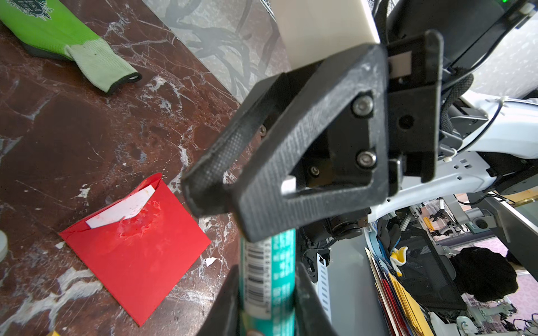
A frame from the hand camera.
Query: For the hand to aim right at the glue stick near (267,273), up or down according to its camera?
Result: Up.
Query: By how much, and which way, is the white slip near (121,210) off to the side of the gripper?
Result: Left by 16.3cm.
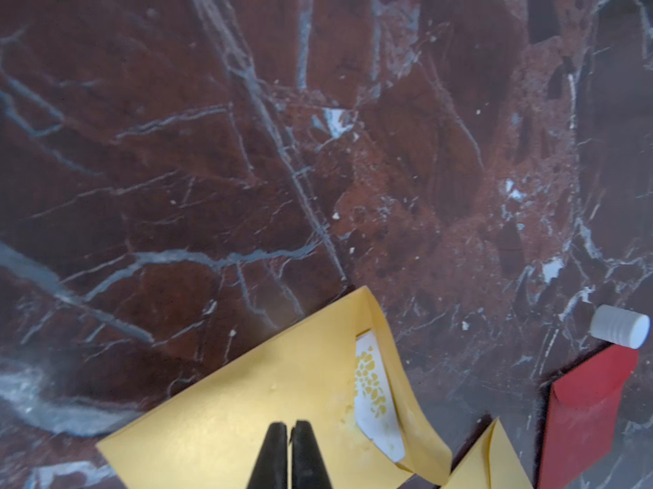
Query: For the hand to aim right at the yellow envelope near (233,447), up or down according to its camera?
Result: Down.
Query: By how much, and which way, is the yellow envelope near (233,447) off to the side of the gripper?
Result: Left by 2.2cm.
